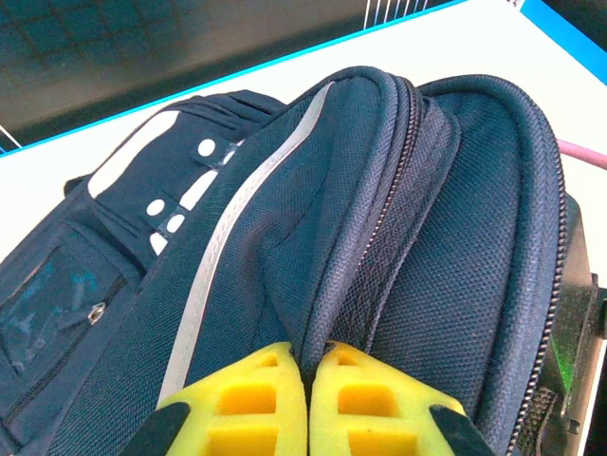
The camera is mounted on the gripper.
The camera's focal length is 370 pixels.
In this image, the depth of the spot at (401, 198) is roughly 4 inches.
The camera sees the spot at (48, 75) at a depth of 16 inches.
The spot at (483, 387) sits 3 inches from the camera.
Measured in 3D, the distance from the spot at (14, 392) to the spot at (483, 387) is 13 inches.
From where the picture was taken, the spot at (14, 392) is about 11 inches away.
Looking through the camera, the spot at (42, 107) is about 17 inches away.
